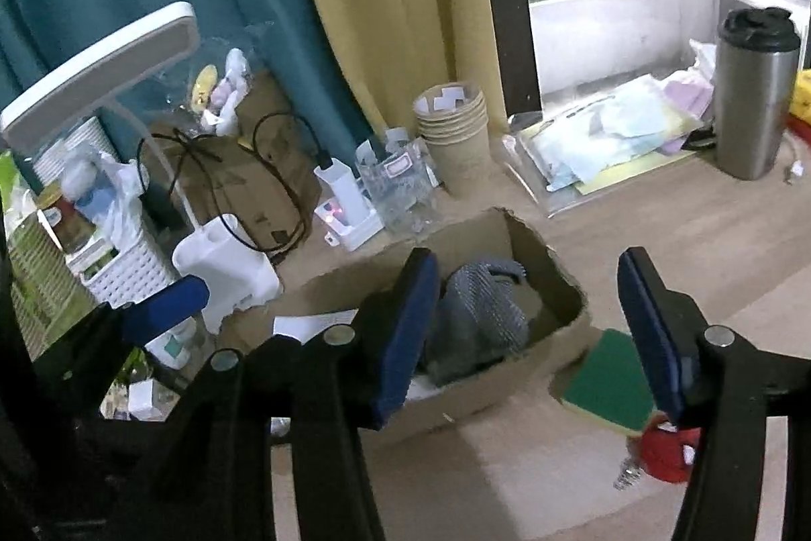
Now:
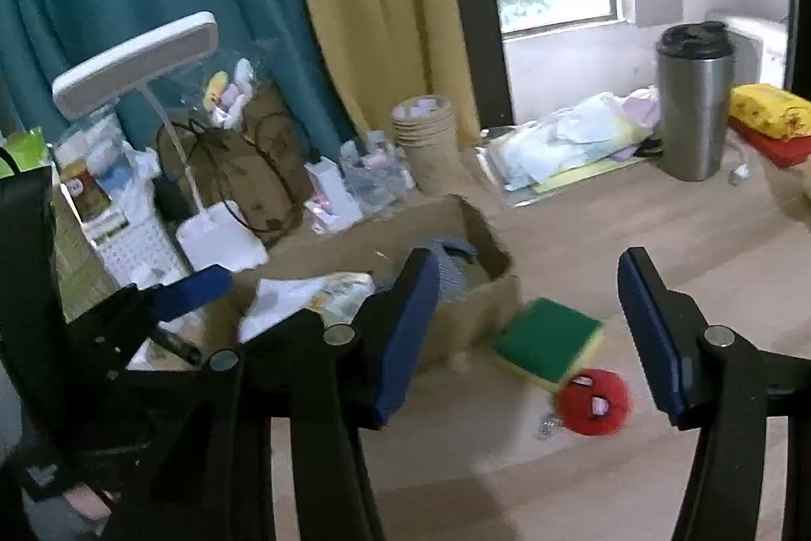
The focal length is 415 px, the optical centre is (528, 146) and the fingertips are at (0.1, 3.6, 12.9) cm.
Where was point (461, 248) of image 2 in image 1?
[508, 269]
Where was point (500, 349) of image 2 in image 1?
[567, 391]
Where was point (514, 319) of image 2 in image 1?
[581, 355]
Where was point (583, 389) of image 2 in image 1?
[668, 436]
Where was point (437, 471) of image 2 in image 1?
[505, 530]
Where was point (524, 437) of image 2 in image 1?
[601, 488]
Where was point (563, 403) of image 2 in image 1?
[643, 449]
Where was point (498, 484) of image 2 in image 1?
[574, 540]
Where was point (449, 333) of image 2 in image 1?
[505, 373]
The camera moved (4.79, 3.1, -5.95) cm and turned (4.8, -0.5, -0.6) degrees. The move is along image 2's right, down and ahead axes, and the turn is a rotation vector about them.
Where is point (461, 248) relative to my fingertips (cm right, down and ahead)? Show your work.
In image 1: (508, 269)
Lens distortion: small
Without the rotation = (508, 269) rotated by (-4.8, 0.5, 0.6) degrees = (510, 308)
Disparity in y = 308 − 248 = 60 px
Pixels from centre = 308 − 146 = 162 px
Depth = (focal length × move down − pixels from centre × move ahead) ÷ disparity = (415 × 3.1 − 162 × (-5.95)) ÷ 60 = (1286.5 − (-963.9)) ÷ 60 = 2250.4 ÷ 60 = 37.5 cm
Right of the camera ≈ -6.2 cm
Down from the camera ≈ 9.4 cm
From the fingertips = (right, down, depth) − fingertips = (-6.2, 9.4, 37.5) − (0.1, 3.6, 12.9) = (-6.3, 5.8, 24.6) cm
Would closing now pinch that exact spot? no
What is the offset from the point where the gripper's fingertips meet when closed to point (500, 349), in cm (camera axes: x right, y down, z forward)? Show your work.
In image 1: (567, 391)
Lens distortion: too large to triangulate
Estimated depth ≈ 27.9 cm
Right of the camera ≈ -2.0 cm
Down from the camera ≈ 14.9 cm
From the fingertips = (right, down, depth) − fingertips = (-2.0, 14.9, 27.9) − (0.1, 3.6, 12.9) = (-2.1, 11.3, 15.0) cm
Would closing now pinch that exact spot? no
